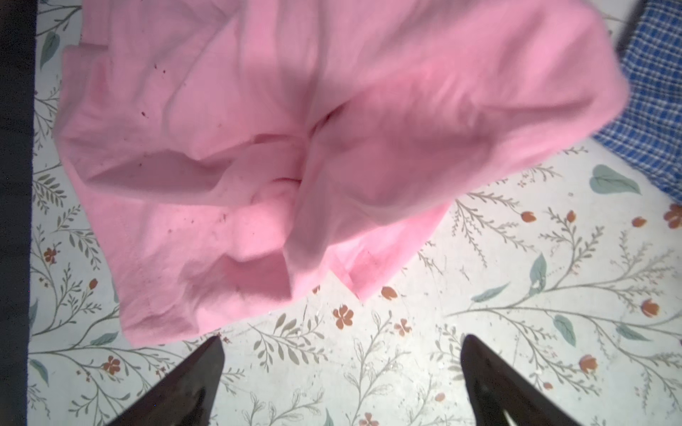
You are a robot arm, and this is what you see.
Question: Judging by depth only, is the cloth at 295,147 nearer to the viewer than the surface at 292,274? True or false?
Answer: false

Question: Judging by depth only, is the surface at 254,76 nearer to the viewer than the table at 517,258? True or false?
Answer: true

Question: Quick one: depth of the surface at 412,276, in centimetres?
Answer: 17.9 centimetres

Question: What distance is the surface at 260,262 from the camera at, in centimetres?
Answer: 17.3 centimetres

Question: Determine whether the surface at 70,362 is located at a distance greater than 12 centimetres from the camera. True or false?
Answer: true

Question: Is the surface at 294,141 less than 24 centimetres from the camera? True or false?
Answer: true

